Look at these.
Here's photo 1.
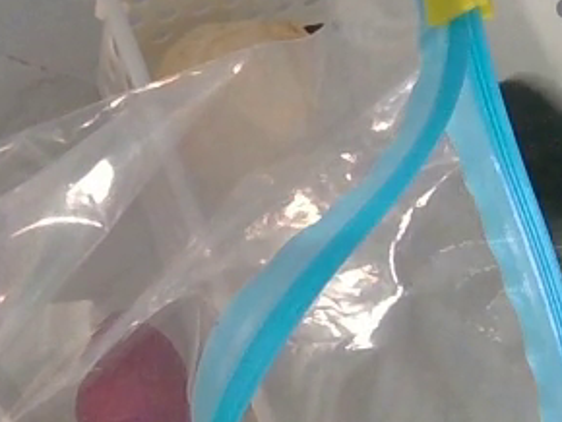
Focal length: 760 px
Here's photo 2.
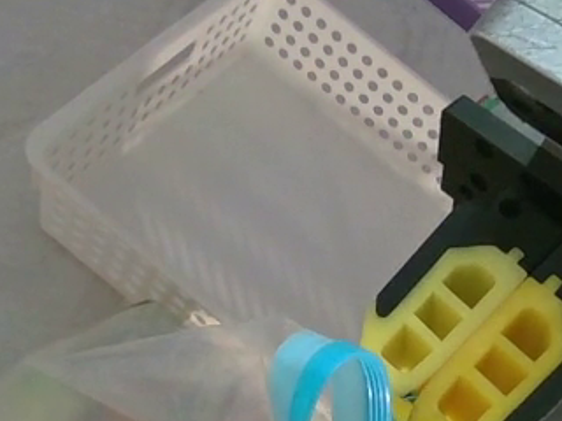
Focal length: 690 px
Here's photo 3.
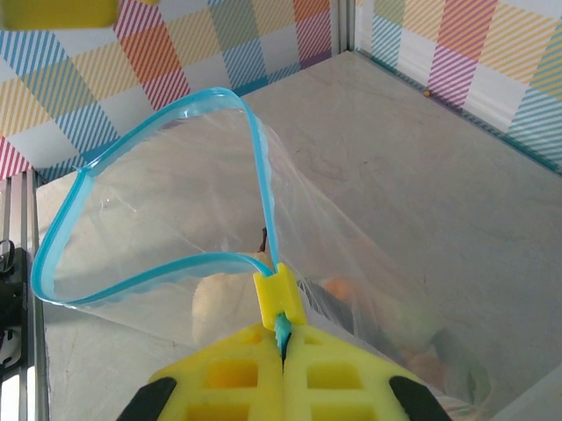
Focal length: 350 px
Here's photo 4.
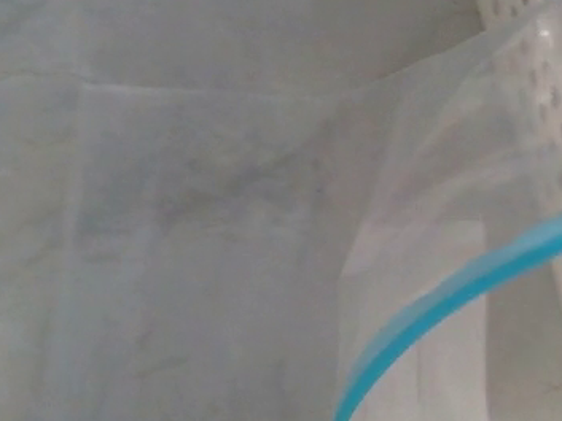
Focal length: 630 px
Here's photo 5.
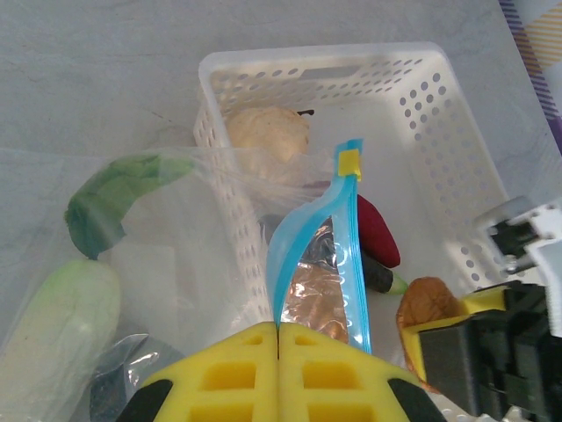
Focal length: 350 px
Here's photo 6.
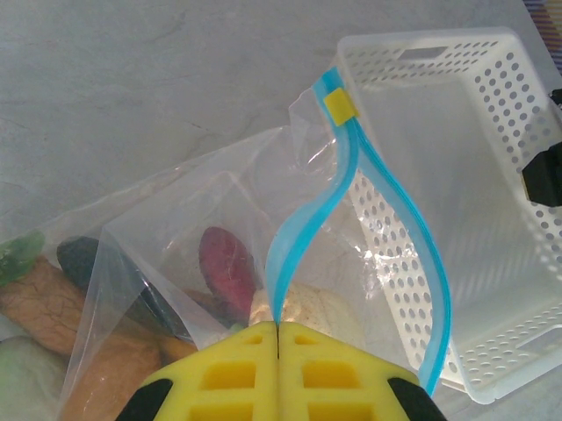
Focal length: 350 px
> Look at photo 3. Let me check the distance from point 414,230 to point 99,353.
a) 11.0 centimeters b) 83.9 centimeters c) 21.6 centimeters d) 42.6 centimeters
d)
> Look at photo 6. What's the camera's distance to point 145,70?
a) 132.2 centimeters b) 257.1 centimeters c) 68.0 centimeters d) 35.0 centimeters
d)
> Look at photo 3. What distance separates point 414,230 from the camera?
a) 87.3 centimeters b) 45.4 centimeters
b)
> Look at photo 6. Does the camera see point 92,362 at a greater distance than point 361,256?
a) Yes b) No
b)
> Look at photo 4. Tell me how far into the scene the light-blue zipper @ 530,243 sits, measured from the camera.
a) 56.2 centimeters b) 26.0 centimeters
b)
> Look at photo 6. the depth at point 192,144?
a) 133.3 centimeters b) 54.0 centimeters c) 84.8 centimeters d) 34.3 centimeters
d)
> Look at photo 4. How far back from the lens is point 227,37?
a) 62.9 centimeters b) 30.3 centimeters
b)
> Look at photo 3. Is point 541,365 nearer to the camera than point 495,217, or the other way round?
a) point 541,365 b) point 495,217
a)
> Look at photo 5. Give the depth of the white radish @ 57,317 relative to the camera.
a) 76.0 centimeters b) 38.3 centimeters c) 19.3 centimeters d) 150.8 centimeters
c)
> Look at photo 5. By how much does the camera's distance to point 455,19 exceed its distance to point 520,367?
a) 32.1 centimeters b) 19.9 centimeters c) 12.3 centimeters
a)
